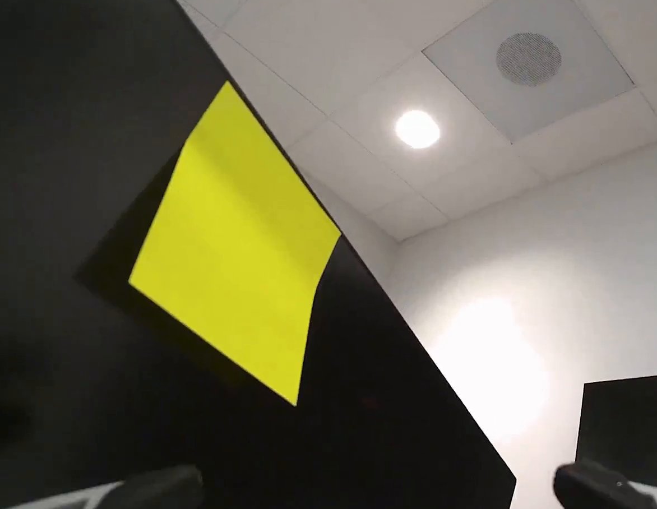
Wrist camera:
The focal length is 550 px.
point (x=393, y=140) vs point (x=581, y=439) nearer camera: Point (x=581, y=439)
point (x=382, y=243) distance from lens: 3.33 meters
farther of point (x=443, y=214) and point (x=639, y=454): Point (x=443, y=214)
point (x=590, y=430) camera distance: 1.49 meters
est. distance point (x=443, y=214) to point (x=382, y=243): 0.46 meters
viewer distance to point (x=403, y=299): 2.95 meters
